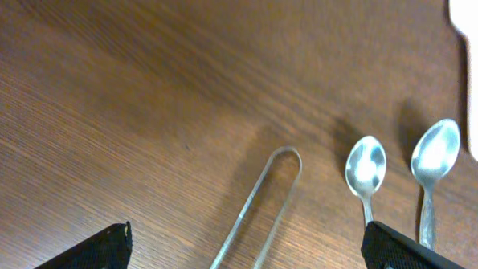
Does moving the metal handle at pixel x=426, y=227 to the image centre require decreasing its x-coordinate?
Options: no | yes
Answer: yes
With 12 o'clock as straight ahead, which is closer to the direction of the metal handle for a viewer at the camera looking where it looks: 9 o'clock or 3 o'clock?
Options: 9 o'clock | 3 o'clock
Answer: 3 o'clock
